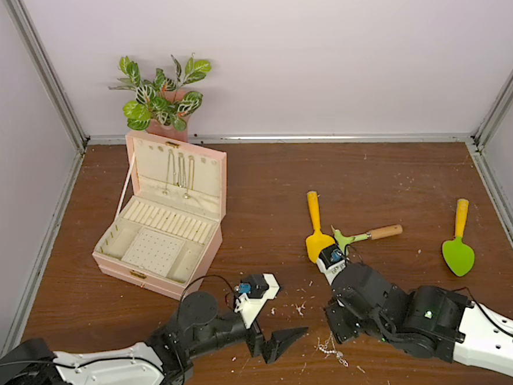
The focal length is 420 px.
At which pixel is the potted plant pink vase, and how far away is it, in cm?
(161, 107), 90.6 cm
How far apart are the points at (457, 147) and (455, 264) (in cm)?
41.4
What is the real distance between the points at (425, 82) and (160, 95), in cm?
68.5
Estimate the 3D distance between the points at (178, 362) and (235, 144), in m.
0.697
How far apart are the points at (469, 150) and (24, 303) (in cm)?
124.3
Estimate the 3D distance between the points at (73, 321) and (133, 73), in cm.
56.0
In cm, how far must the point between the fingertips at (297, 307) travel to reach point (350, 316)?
12.8
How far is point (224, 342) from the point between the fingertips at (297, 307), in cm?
14.8
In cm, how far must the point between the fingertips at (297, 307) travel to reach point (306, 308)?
16.4
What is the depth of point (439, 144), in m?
1.237
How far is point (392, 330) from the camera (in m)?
0.552
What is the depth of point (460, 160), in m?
1.196
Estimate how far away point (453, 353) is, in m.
0.509
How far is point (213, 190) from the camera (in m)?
0.935
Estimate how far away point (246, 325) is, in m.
0.702
